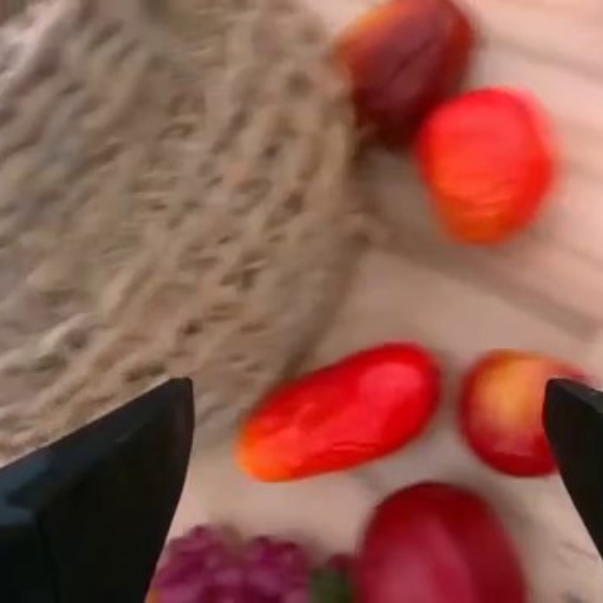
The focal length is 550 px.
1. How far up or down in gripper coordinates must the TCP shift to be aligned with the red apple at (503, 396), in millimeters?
The gripper should go 63 millimeters down.
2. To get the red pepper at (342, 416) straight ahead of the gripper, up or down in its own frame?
Move down.
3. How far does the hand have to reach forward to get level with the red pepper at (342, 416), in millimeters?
Around 134 millimeters forward.
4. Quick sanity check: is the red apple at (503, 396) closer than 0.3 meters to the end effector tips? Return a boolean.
true
